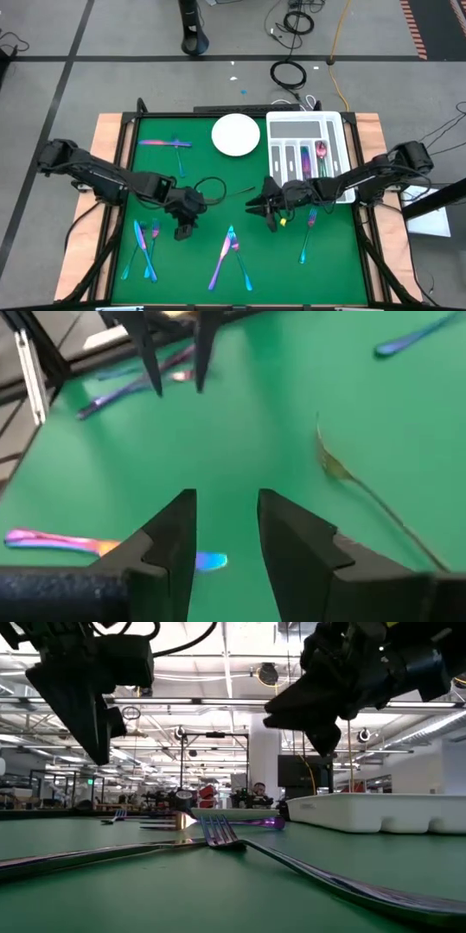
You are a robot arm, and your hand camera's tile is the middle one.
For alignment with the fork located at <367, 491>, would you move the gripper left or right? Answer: right
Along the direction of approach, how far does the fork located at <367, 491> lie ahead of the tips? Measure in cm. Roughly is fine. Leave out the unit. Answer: 11
